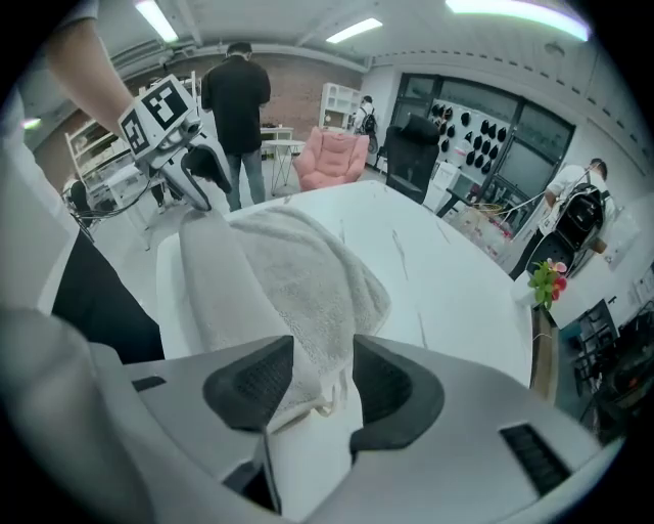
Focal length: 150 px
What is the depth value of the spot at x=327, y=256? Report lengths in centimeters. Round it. It's about 25 cm away.
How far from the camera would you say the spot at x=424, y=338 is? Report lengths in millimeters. I'd estimate 179 mm.
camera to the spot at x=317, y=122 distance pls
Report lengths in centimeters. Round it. It's 314 cm away.
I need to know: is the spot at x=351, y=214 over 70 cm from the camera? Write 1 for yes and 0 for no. 0
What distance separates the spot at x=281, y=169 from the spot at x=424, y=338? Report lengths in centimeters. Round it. Just about 305 cm.
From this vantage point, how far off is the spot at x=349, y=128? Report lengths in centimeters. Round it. It's roughly 342 cm from the lens.
